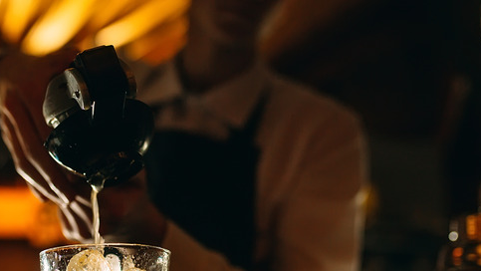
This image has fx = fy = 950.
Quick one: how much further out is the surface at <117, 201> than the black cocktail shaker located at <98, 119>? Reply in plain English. The additional distance from the camera to the surface at <117, 201>, beyond the black cocktail shaker located at <98, 119>, is 0.104 metres.
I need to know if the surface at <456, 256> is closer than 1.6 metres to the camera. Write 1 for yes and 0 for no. 1
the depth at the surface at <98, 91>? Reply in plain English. Seen from the camera, the surface at <98, 91> lies at a depth of 0.591 metres.
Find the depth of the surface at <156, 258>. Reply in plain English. The z-distance from the camera to the surface at <156, 258> is 0.643 metres.
